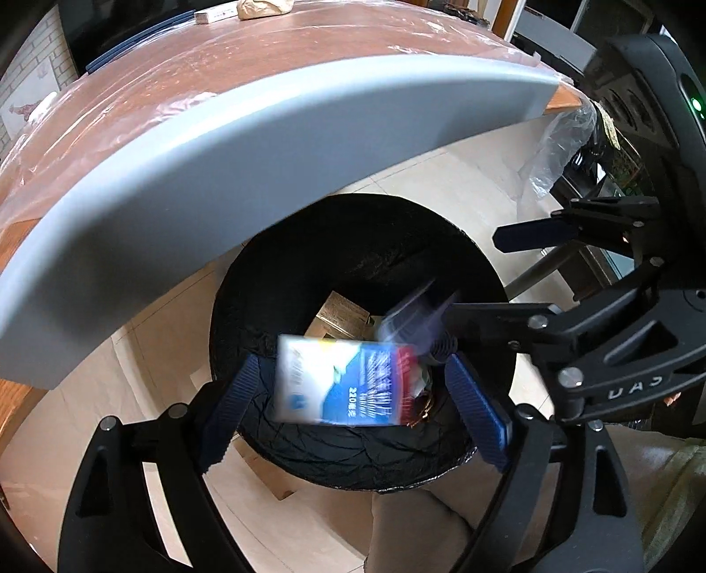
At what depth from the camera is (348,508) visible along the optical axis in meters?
0.588

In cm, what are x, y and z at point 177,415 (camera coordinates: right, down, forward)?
(-5.4, 4.0, 6.5)

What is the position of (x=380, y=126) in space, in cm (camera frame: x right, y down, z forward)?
(0.8, -4.3, 6.3)

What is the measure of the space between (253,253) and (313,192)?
0.488 ft

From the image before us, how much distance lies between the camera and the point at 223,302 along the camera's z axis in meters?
0.183

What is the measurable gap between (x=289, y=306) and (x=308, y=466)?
0.569ft

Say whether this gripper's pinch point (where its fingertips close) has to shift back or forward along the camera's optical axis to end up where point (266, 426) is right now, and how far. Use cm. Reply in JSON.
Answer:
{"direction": "forward", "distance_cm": 4.9}

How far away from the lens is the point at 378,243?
27.7cm

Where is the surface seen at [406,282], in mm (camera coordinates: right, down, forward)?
(64, -7, 306)

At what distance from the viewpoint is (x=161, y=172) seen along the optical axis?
0.036 metres

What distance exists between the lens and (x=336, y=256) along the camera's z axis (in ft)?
0.959

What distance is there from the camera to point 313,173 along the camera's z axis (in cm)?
6.4

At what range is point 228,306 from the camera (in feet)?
0.621

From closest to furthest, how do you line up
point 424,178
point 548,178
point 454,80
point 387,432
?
point 454,80 → point 387,432 → point 548,178 → point 424,178

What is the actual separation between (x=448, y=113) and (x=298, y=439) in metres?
0.235

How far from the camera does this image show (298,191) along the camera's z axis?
0.219 feet

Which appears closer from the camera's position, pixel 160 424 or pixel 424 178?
pixel 160 424

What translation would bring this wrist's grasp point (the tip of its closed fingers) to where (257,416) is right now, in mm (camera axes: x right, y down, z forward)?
(-69, 62, 49)

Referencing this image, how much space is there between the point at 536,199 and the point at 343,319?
1.087 ft

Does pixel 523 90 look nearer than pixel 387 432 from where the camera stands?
Yes

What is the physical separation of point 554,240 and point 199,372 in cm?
72.5

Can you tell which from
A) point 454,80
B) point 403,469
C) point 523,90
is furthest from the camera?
point 403,469

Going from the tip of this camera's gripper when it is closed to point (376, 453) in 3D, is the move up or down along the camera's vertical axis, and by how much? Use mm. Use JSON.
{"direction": "down", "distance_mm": 107}

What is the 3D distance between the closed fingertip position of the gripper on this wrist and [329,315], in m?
0.184

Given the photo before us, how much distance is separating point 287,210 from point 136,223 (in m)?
0.040

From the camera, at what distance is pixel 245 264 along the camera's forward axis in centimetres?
20.0
